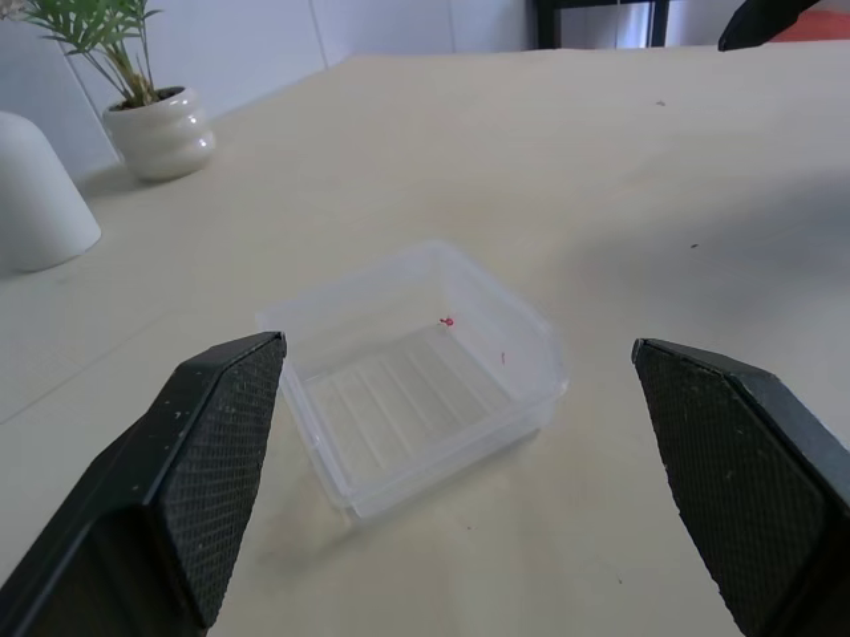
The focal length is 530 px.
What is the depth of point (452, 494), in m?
0.201
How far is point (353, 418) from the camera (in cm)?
23.7
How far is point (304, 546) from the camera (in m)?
0.193
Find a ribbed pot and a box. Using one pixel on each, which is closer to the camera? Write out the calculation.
Ribbed pot: at (164, 132), depth: about 56.0 cm
Box: at (425, 385), depth: about 25.3 cm
Compare the depths: 25.3 < 56.0
Answer: box
